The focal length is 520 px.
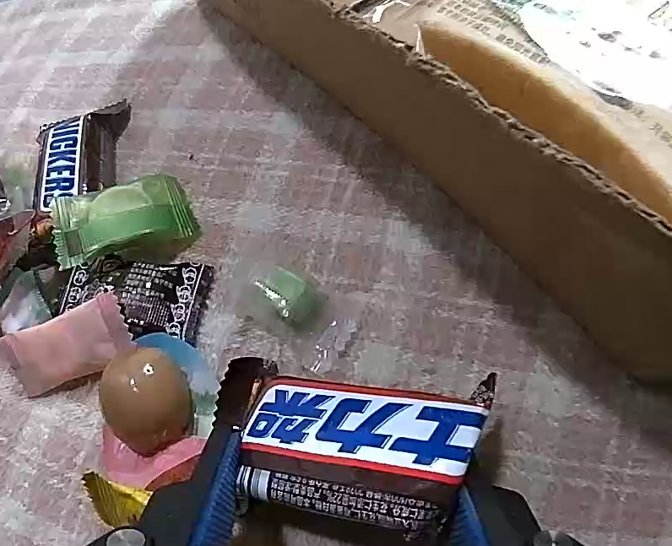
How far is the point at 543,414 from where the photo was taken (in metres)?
0.12

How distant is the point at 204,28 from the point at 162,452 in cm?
18.2

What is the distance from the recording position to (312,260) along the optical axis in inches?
6.10

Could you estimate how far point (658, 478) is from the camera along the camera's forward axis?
111 mm

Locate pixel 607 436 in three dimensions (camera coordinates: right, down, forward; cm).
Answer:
(7.2, 4.2, 11.9)

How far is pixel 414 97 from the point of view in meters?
0.11

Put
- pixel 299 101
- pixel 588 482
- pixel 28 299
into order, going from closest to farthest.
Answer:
1. pixel 588 482
2. pixel 28 299
3. pixel 299 101

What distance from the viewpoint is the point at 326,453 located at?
0.10m

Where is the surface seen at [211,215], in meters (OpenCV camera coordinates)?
(-0.041, -0.019, 0.168)

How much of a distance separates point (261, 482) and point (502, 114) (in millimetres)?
90

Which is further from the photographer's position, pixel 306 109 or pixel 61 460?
pixel 306 109

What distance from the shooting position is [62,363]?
5.68 inches

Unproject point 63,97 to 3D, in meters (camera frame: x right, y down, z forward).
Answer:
(-0.128, -0.085, 0.213)

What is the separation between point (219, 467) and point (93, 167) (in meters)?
0.12

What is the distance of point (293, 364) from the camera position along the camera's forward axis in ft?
0.47

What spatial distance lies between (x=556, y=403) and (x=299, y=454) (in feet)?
0.23

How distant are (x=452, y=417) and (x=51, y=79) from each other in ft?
0.79

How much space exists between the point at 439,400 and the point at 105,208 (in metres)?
0.12

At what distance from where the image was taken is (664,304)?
88 millimetres

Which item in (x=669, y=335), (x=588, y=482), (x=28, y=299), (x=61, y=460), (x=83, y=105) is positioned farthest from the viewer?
(x=83, y=105)

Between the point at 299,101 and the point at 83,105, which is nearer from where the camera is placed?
the point at 299,101

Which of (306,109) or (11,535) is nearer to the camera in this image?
(11,535)

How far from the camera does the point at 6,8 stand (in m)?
0.28
